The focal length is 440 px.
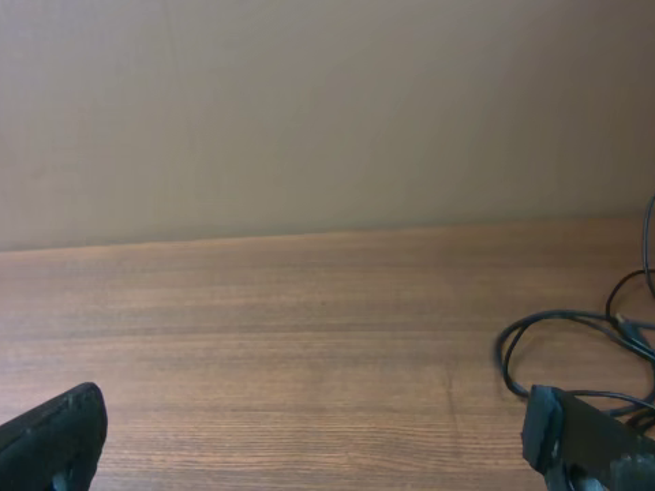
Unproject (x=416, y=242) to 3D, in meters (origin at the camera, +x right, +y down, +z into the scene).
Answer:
(0.118, -0.004, 0.585)

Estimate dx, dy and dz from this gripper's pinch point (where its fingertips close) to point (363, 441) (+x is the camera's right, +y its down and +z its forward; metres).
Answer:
(0.027, 0.103, 0.215)

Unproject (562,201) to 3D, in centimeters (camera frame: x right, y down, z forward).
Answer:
(32.9, -6.2, 62.0)

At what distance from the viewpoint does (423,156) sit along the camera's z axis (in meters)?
0.602

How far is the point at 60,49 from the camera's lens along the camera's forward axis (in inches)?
21.95

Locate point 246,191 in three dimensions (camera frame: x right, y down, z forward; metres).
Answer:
(-0.117, -0.077, 0.634)

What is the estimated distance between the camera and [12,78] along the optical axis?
1.889 ft

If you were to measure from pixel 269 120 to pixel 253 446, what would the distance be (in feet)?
1.362

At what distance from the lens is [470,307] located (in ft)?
1.456

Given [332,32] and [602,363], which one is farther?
[332,32]

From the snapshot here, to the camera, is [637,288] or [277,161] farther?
[277,161]

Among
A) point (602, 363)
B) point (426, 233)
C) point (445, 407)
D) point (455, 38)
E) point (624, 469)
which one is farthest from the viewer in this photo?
point (426, 233)

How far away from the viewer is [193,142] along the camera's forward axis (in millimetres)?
606

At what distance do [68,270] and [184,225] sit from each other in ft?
0.546

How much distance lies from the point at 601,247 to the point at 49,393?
0.604 metres

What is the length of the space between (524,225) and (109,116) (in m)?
0.584

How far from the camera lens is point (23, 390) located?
38.4 centimetres

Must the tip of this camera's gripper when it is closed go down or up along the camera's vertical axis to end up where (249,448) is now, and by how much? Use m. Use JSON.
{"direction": "down", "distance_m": 0.109}

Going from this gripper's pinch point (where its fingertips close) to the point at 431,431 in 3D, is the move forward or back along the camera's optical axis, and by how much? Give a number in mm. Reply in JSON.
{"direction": "forward", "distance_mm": 218}

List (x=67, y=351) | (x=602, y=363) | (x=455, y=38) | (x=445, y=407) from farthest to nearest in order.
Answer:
(x=455, y=38), (x=67, y=351), (x=602, y=363), (x=445, y=407)

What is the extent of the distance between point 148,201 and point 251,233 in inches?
6.26

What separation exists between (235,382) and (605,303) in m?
0.357

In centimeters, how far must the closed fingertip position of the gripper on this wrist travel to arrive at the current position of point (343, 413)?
25.6

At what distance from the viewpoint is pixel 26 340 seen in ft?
1.488

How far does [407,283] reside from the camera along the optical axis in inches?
19.46

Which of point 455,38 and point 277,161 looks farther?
point 277,161

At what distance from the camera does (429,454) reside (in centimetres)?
29.5
